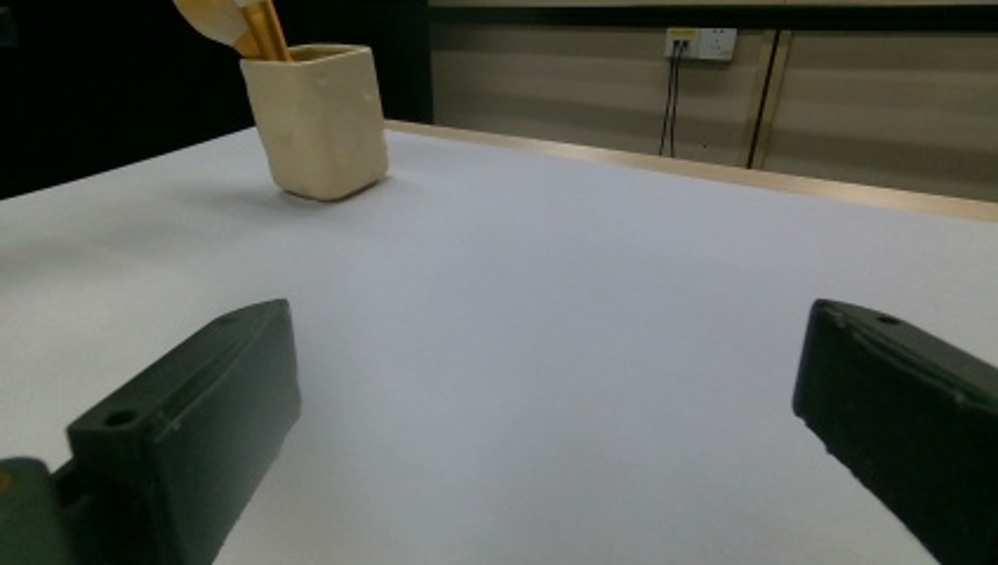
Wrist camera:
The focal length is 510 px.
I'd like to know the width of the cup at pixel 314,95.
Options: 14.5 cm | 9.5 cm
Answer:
9.5 cm
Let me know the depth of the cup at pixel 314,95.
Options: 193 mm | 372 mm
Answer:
372 mm
